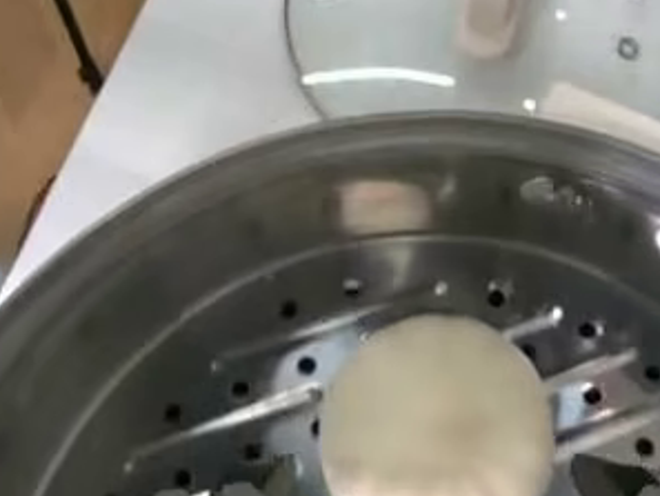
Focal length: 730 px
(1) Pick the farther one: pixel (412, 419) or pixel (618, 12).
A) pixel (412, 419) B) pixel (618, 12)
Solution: B) pixel (618, 12)
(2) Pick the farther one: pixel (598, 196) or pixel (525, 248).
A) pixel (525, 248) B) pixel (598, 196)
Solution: A) pixel (525, 248)
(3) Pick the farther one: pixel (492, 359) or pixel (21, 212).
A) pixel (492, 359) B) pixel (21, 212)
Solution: B) pixel (21, 212)
